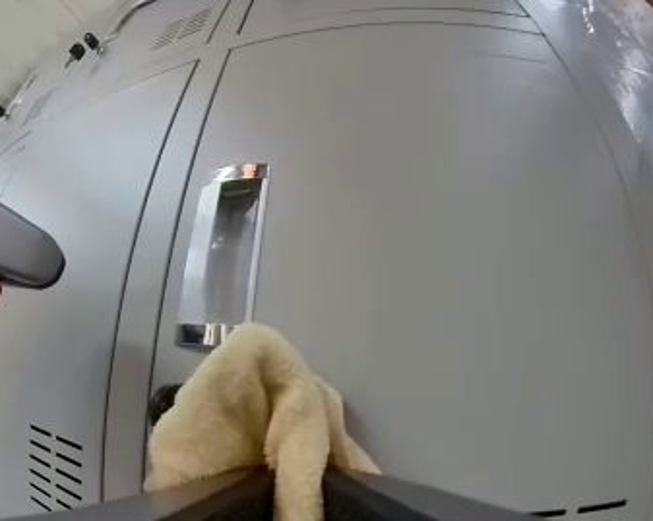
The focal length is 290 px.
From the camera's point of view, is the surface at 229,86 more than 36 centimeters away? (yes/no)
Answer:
no
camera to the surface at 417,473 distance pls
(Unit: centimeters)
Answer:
9.7 centimeters
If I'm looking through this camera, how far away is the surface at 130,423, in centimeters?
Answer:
11.9 centimeters
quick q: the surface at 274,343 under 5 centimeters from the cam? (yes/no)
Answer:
no
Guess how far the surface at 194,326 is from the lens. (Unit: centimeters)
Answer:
13.5 centimeters
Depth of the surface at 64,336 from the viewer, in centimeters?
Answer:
14.7 centimeters
